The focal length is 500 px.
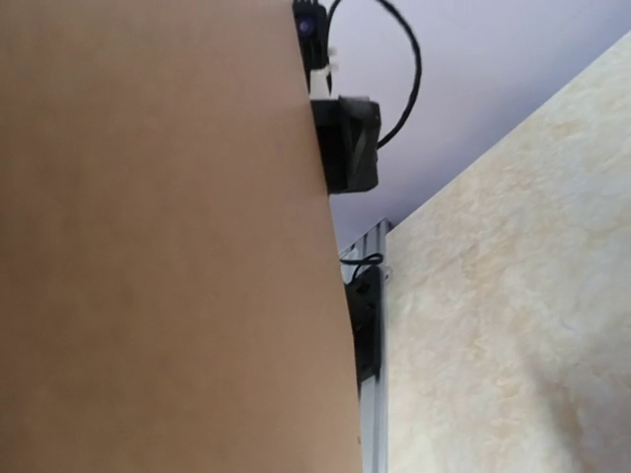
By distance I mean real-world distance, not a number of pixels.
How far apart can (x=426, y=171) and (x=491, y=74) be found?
17.8 centimetres

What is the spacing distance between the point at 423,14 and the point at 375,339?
1.396 feet

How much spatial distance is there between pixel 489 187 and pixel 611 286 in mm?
275

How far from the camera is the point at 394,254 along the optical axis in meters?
0.72

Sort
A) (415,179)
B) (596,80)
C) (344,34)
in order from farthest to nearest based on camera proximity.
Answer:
(415,179) > (344,34) > (596,80)

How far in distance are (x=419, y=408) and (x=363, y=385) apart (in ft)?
0.36

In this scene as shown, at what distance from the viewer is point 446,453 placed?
0.40m

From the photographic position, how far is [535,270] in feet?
1.51

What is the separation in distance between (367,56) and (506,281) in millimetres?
365

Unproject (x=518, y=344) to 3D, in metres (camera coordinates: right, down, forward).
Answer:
(0.183, 0.095, 0.420)

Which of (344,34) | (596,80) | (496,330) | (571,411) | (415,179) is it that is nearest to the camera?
(571,411)

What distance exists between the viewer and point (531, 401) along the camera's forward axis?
36.8 centimetres

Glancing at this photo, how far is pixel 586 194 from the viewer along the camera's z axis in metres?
0.47

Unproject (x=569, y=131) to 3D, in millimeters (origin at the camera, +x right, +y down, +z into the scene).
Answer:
(308, -126, 553)

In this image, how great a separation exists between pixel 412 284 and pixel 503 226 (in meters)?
0.14

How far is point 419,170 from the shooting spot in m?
0.76

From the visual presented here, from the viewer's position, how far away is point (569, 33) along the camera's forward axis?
60.5 cm

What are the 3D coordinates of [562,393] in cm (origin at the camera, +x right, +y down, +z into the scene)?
(19.1, 11.9, 34.9)

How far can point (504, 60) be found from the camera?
642 mm

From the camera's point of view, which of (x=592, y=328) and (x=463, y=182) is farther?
(x=463, y=182)

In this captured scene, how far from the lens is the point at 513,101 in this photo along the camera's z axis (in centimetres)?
67.3

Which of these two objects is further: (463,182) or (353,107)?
(463,182)

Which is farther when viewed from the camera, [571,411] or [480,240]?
[480,240]
